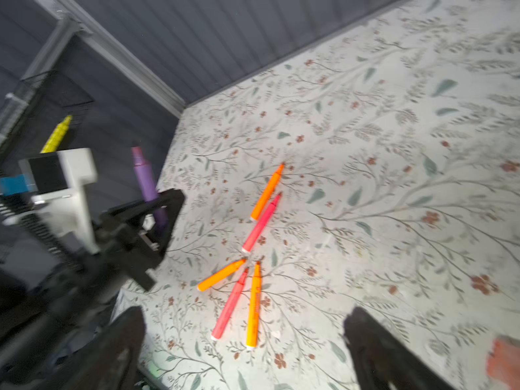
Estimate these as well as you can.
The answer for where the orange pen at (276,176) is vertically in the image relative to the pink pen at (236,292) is up.
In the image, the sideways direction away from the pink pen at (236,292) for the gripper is right.
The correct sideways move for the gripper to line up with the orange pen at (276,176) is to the right.
